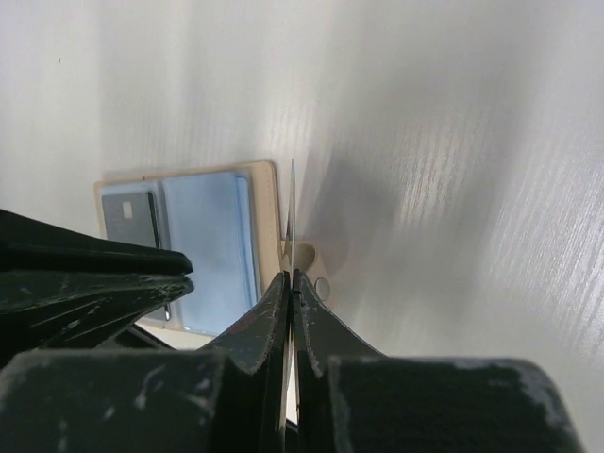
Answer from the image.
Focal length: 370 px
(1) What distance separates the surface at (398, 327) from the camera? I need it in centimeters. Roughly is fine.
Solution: 17 cm
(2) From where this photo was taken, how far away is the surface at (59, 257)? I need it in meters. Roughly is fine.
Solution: 0.15 m
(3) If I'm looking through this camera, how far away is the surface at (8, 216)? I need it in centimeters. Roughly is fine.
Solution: 14 cm
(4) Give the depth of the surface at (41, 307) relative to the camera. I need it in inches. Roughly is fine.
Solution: 6 in
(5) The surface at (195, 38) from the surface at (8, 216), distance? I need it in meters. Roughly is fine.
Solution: 0.13 m
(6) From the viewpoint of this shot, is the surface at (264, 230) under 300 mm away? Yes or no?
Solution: yes
